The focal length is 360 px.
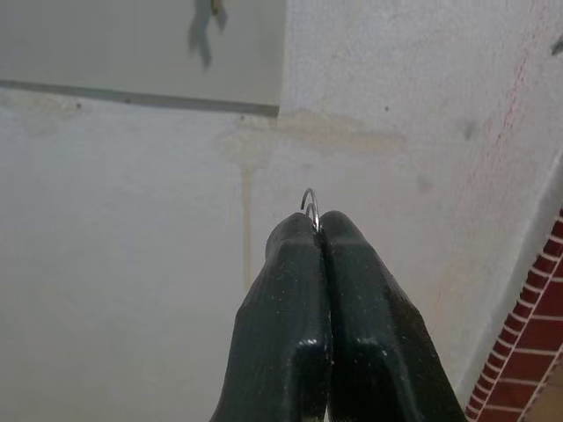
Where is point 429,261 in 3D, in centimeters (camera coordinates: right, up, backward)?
(15.8, -5.8, -37.5)

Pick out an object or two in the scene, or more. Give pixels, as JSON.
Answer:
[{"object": "key ring", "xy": [310, 203]}]

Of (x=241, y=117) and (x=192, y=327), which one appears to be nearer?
(x=241, y=117)

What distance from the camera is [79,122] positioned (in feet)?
1.153

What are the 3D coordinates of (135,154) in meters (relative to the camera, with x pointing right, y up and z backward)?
(-0.148, 0.054, -0.361)

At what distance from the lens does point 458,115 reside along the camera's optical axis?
30.7 centimetres

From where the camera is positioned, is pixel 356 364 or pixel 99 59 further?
pixel 99 59

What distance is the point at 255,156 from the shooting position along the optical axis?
0.348 meters

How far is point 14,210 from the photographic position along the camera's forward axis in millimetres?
408

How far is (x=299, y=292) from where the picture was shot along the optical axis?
6.2cm

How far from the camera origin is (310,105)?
1.046 ft

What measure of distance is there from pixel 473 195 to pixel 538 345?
17.9 cm

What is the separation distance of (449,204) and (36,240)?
46.6 cm

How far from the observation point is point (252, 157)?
1.145ft

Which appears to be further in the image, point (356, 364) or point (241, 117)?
point (241, 117)

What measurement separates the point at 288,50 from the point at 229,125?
0.086 metres

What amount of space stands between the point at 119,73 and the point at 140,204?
136 millimetres

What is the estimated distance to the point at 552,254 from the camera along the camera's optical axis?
334 mm
